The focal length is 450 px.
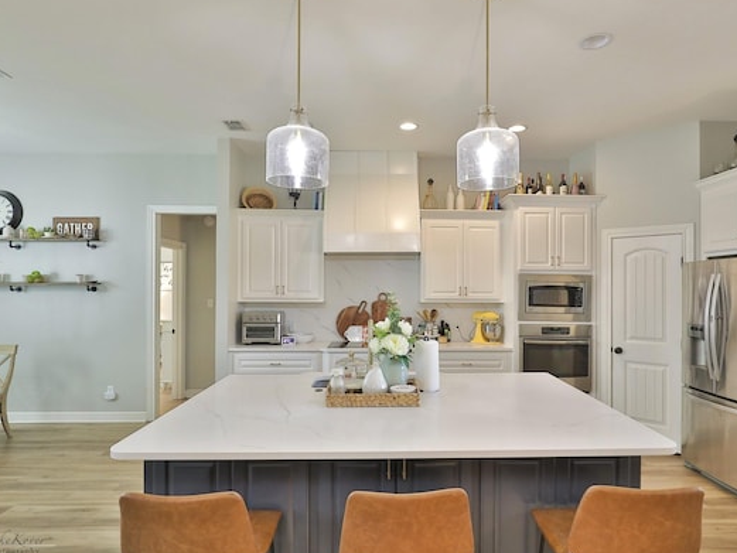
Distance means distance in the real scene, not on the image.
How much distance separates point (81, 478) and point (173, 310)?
8.67 feet

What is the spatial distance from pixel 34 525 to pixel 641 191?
4998 mm

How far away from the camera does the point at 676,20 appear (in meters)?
2.22

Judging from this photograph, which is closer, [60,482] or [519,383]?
[519,383]

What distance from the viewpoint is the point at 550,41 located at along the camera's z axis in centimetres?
243

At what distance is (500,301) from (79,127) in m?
4.08

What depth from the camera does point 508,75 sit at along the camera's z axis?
9.28ft

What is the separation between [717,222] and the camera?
325 centimetres

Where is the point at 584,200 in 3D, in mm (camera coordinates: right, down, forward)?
(2015, -708, 4101)

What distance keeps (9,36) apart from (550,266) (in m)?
4.14

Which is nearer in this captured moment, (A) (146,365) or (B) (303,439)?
(B) (303,439)

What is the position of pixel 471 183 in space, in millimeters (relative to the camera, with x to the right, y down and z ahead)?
(501, -449, 2156)

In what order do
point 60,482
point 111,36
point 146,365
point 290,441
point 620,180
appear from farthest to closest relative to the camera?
1. point 146,365
2. point 620,180
3. point 60,482
4. point 111,36
5. point 290,441

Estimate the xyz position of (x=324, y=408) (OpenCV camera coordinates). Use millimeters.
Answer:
(-198, 605, 2073)

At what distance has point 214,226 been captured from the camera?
237 inches

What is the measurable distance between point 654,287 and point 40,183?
5.99 meters

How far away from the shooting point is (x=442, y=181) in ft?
15.5

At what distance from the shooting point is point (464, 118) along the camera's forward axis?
355 centimetres

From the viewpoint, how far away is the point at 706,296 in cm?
310

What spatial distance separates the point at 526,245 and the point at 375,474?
297cm

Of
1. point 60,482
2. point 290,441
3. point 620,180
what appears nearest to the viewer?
point 290,441

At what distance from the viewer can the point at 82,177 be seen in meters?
4.81

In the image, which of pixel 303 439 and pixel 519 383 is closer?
pixel 303 439
